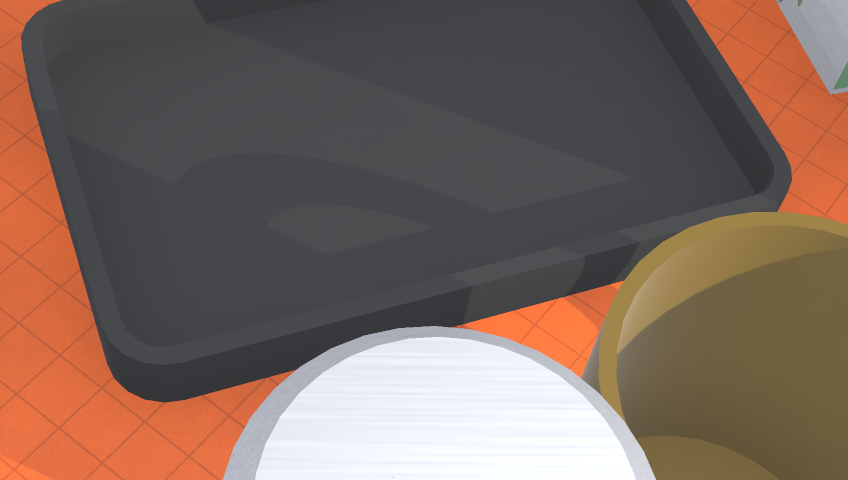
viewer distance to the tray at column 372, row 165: 35.2 cm.
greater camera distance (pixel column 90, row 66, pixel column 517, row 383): Pixel column 90, row 66.
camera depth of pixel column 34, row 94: 33.7 cm.
